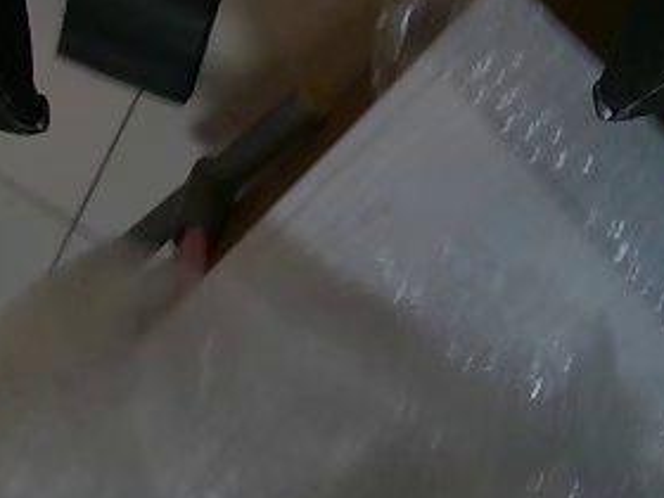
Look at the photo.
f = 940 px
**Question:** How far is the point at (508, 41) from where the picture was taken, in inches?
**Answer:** About 16.8 in.

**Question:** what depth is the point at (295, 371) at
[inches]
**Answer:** About 17.7 in.

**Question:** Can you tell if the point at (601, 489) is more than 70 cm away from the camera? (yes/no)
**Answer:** No.

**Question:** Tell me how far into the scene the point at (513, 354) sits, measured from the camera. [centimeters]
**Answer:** About 43.3 cm.

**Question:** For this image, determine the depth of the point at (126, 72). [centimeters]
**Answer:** About 86.7 cm.

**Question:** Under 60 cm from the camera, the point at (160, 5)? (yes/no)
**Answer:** No.

